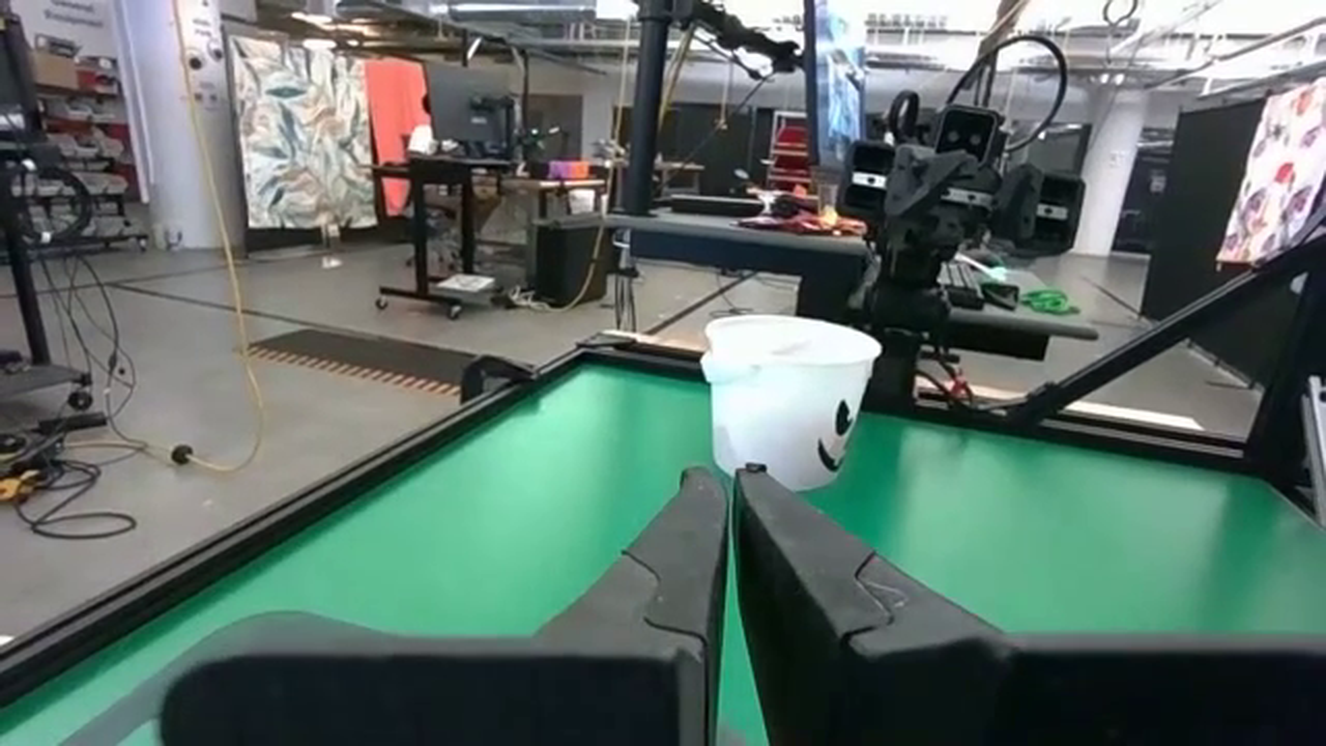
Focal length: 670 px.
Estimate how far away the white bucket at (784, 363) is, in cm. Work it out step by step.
Actual size: about 12.3 cm
Edge pixels: (707, 378), (855, 417)
Size in the image = sqrt((855 - 707)^2 + (417 - 378)^2) = 153 px
Distance = focal length * actual size / size in the image = 670 * 12.3 / 153 = 53.9 cm
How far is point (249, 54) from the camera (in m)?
5.105
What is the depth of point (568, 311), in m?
4.597
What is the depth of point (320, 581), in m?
0.396
